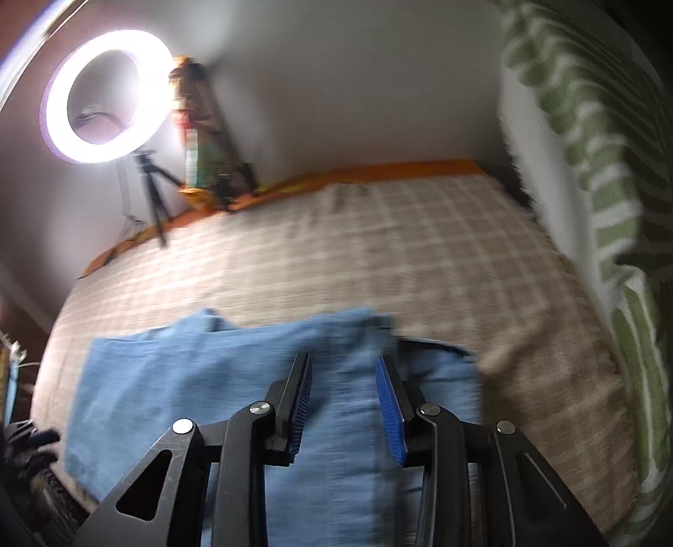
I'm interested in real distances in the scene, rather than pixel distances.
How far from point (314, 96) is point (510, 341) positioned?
44.9 cm

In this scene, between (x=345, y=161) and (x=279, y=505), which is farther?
(x=345, y=161)

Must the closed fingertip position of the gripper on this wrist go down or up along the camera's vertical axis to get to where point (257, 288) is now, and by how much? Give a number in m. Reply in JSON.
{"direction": "up", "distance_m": 0.037}

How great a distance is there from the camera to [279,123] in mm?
384

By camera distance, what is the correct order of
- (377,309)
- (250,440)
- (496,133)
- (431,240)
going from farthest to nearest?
(496,133)
(431,240)
(377,309)
(250,440)

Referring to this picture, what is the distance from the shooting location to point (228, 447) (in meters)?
0.058

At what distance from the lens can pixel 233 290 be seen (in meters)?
0.302

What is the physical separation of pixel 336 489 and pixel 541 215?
413 mm

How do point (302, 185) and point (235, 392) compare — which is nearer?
point (235, 392)

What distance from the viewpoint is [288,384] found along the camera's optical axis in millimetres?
94

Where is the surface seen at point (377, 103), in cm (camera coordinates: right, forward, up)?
(6.6, 36.2, 31.8)

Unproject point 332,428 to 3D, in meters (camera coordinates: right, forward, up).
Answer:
(-0.004, 0.152, -0.090)

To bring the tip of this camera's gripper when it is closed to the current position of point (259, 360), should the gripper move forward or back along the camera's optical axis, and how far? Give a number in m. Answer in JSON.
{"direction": "forward", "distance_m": 0.057}

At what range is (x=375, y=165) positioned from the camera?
454 mm

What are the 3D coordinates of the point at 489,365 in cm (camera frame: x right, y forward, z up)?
(13.1, 19.1, -6.6)

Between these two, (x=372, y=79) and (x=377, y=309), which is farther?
(x=372, y=79)

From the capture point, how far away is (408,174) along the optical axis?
0.411 meters

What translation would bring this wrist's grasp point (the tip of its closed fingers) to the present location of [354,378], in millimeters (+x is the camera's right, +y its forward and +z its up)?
(9, 36, -23)

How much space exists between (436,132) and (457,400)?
0.452 metres

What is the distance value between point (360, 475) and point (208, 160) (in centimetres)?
43.9

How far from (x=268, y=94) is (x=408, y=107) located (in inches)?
9.54

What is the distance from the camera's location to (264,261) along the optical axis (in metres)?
0.326

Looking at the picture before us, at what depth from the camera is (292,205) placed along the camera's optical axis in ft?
1.313

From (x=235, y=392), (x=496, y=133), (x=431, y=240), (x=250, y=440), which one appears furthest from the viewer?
(x=496, y=133)

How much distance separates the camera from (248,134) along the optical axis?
0.395m

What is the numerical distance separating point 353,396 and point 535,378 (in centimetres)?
16.6

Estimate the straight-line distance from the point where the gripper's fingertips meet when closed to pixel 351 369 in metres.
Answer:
0.043
